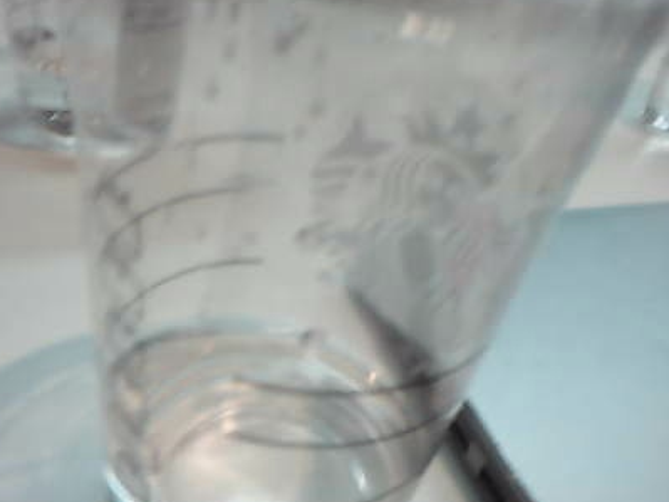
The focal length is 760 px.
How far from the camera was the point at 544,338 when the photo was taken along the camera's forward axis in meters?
0.235

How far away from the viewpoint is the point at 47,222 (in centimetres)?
27.5

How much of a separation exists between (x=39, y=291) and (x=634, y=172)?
30.5 centimetres

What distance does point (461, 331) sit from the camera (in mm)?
227

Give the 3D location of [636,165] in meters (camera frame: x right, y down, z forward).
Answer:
(0.165, -0.047, 0.414)

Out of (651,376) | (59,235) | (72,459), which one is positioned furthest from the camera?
(59,235)

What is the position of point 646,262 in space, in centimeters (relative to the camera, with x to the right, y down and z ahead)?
(11.7, 0.4, 28.2)

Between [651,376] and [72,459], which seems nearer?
[72,459]

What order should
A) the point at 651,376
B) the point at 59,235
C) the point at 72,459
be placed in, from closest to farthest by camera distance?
the point at 72,459 → the point at 651,376 → the point at 59,235

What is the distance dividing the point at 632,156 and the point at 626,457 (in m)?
0.263

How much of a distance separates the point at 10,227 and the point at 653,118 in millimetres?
355

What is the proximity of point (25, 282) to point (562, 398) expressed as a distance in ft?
0.556

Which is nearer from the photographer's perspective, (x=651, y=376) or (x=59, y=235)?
(x=651, y=376)

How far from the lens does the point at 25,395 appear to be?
21.0 cm

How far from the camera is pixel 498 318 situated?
9.36 inches

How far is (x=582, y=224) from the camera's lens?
297 millimetres

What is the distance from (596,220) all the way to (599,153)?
130mm

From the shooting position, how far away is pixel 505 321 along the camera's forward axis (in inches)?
9.34

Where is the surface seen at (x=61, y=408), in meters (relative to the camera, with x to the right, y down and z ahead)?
(-0.074, 0.043, 0.208)

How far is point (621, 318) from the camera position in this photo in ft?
0.822

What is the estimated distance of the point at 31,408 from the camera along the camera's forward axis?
0.206 m

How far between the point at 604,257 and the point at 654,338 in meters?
0.044

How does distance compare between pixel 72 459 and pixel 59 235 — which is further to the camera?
pixel 59 235
